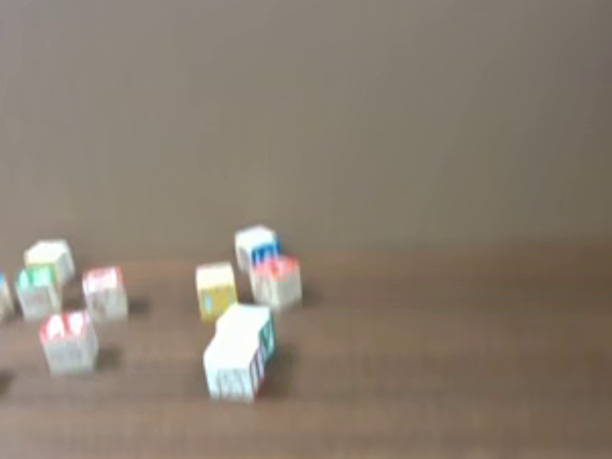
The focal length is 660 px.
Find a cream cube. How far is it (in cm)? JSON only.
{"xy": [71, 345], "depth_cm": 45.9}
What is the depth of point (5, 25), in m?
0.536
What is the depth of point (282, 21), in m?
0.523
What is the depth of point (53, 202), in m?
0.614
